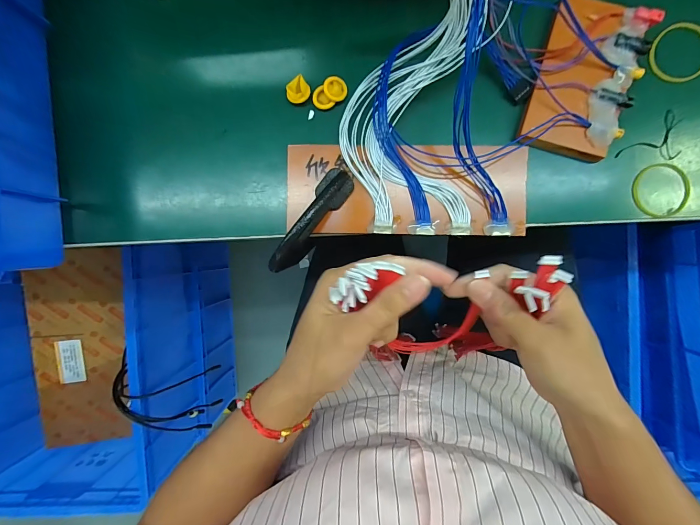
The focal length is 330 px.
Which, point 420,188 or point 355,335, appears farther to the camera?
point 420,188

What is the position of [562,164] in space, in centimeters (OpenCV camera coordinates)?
(18.1, -8.4, 27.7)

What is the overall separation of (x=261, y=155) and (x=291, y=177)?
36 millimetres

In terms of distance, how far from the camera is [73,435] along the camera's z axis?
2.438 ft

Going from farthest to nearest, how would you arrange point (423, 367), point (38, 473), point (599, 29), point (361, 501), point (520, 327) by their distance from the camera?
point (38, 473), point (423, 367), point (599, 29), point (520, 327), point (361, 501)

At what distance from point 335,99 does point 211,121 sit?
0.238 meters

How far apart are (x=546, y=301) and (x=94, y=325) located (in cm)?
87.5

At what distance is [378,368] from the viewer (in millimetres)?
405

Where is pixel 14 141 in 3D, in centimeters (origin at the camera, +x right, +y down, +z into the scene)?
(-25.3, -9.2, 24.5)

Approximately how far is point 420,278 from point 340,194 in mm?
97

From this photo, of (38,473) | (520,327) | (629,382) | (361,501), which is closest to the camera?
(361,501)

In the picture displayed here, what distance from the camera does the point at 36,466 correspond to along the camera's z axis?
68.9 centimetres

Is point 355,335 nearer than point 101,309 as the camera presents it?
Yes

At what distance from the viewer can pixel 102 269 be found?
0.719m

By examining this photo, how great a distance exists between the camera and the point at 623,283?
0.561 m

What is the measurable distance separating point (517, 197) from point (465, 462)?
0.208 m

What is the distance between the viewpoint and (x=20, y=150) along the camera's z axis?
0.819 feet

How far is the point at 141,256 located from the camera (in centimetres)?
62.4

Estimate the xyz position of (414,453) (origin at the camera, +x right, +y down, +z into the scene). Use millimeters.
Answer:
(48, 143, 243)

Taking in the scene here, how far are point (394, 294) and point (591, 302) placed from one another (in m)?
0.576

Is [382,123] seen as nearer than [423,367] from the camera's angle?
Yes

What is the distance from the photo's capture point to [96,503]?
59.7 centimetres

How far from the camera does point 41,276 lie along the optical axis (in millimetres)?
678
